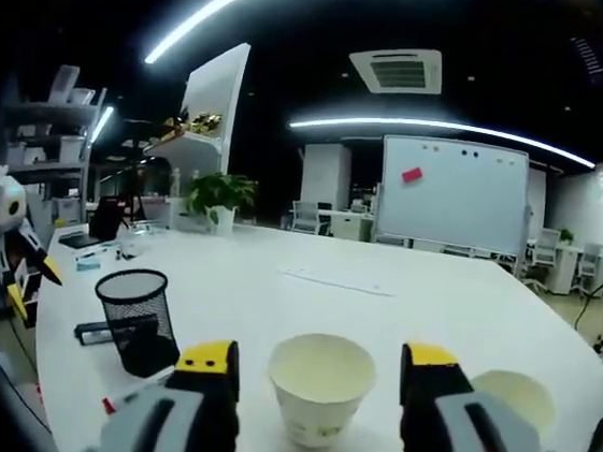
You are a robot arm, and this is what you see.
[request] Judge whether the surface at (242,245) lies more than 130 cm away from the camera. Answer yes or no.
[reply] no
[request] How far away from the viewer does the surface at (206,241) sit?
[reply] Somewhere near 91.3 cm.
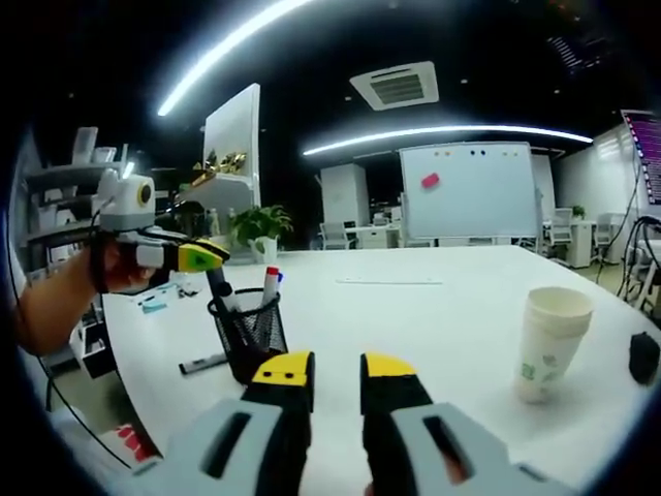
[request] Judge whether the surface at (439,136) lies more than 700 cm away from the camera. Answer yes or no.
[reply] no
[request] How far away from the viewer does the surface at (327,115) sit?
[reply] Somewhere near 307.7 cm.
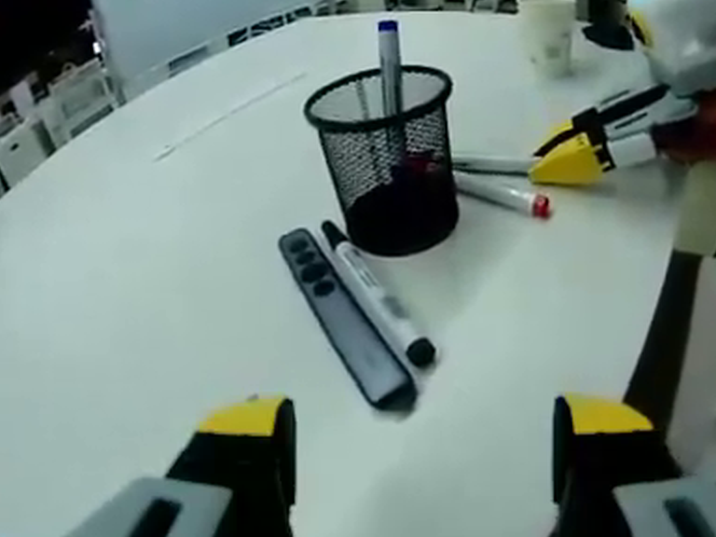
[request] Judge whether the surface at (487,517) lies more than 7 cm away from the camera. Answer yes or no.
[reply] yes
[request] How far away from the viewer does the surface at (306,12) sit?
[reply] Somewhere near 135.2 cm.
